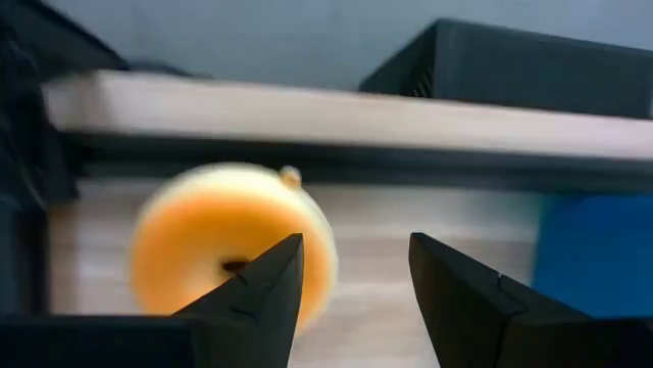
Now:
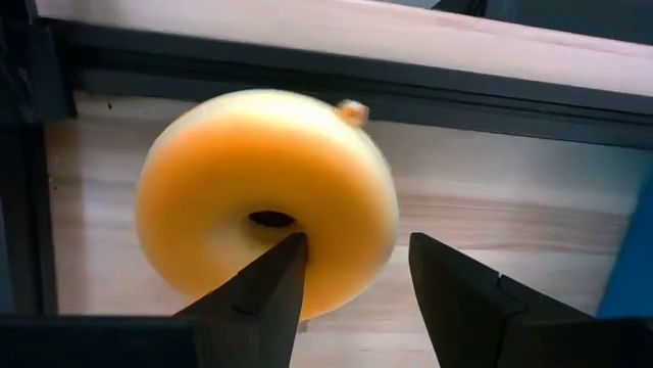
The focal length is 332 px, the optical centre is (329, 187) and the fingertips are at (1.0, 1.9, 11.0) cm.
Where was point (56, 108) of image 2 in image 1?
[62, 192]
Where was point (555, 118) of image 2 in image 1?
[471, 173]
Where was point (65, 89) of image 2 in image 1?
[68, 178]
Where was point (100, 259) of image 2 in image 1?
[89, 305]
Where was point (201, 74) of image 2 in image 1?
[173, 161]
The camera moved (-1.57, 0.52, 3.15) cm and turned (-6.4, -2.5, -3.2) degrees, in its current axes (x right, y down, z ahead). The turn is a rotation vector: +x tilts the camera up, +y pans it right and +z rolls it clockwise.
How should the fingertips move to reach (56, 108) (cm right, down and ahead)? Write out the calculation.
In image 1: (62, 192)
Lens distortion: small
Without the rotation = (62, 192) rotated by (6.4, 2.5, 3.2) degrees = (84, 141)
Shift in y = 141 - 108 = 33 px
Pixels from centre = 141 - 187 = -46 px
Depth = (focal length * move down - pixels from centre * move ahead) / shift = (332 * 0.52 - (-46) * 3.15) / 33 = (172.64 - (-144.9)) / 33 = 317.54 / 33 = 9.6 cm
Right of the camera ≈ -8.1 cm
Down from the camera ≈ -2.3 cm
From the fingertips = (right, down, depth) - fingertips = (-8.1, -2.3, 9.6) - (1.0, 1.9, 11.0) = (-9.1, -4.2, -1.4) cm
Between the fingers? no
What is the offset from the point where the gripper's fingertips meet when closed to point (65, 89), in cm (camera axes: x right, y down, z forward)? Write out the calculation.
In image 1: (68, 178)
Lens distortion: small
Without the rotation = (68, 178) rotated by (6.4, 2.5, 3.2) degrees = (90, 128)
Shift in y = 128 - 89 = 39 px
Pixels from centre = 128 - 187 = -59 px
Depth = (focal length * move down - pixels from centre * move ahead) / shift = (332 * 0.52 - (-59) * 3.15) / 39 = (172.64 - (-185.85)) / 39 = 358.49 / 39 = 9.2 cm
Right of the camera = (x - centre x) * depth / focal length = (65 - 329) * 9.2 / 332 = -7.3 cm
Down from the camera = (y - centre y) * depth / focal length = (89 - 187) * 9.2 / 332 = -2.7 cm
From the fingertips = (right, down, depth) - fingertips = (-7.3, -2.7, 9.2) - (1.0, 1.9, 11.0) = (-8.3, -4.6, -1.8) cm
Between the fingers? no
